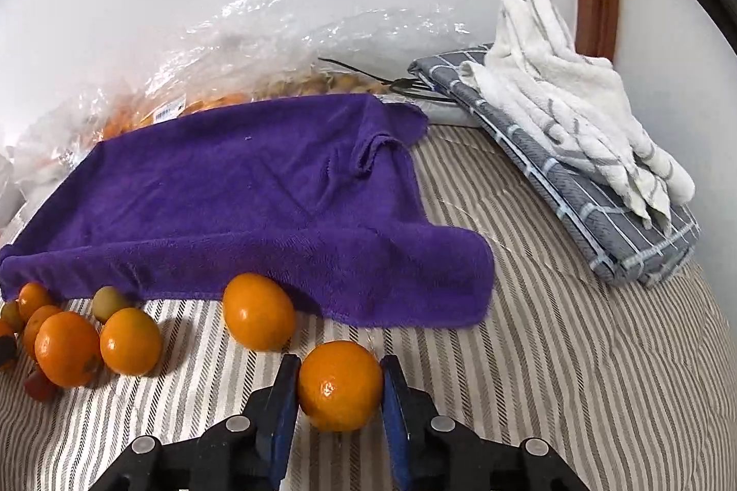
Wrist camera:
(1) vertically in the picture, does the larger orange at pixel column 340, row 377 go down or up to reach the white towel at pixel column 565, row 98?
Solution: up
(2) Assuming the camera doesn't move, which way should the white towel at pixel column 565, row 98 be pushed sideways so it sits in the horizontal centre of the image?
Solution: left
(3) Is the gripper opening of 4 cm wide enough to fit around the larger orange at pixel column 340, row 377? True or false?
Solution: true
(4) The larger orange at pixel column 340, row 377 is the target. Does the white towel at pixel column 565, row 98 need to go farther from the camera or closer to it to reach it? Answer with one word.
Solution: closer
